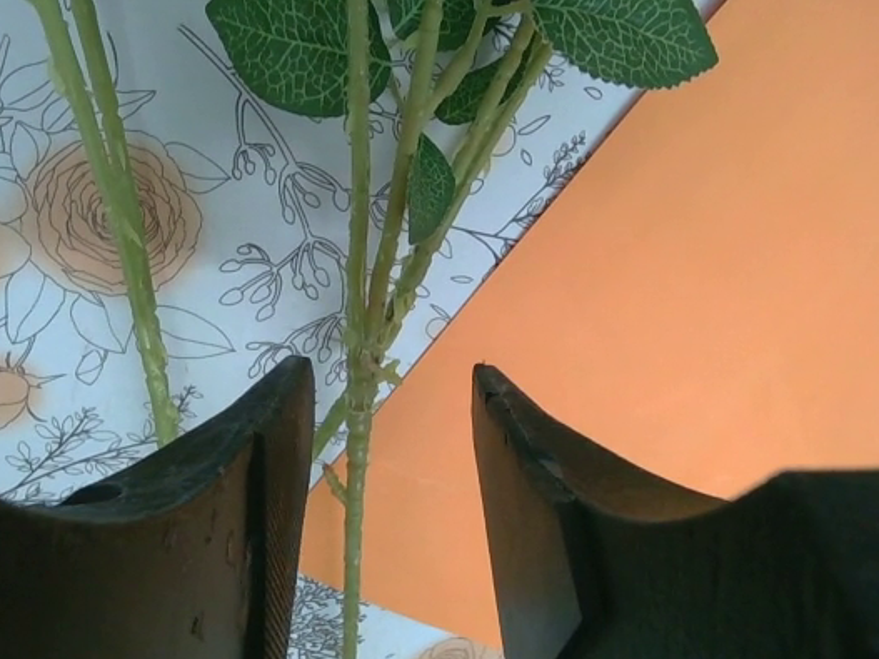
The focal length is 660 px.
If this photo were placed immediately to the left of another photo, would the thin green stem @ (119, 186) be closer to the join than to this photo's outer edge? Answer: no
To back off from the thin green stem @ (119, 186), should the gripper head right or left in the camera's view? Answer: right
